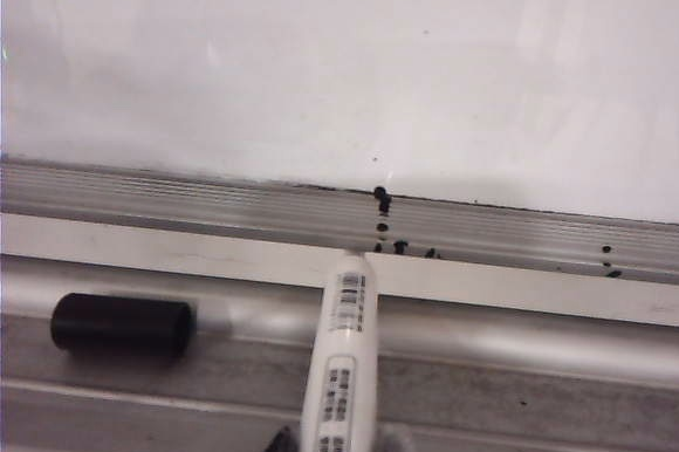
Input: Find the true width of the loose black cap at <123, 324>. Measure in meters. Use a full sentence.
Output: Side to side, the width of the loose black cap at <123, 324> is about 0.014 meters.
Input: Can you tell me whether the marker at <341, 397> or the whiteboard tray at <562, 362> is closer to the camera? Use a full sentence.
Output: In the comparison between the marker at <341, 397> and the whiteboard tray at <562, 362>, the closer to the camera is the marker.
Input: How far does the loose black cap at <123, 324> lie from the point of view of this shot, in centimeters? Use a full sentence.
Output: The camera sees the loose black cap at <123, 324> at a depth of 14.0 centimeters.
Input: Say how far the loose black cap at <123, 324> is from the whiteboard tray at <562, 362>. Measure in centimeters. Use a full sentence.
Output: From the loose black cap at <123, 324> to the whiteboard tray at <562, 362> it is 12.0 centimeters.
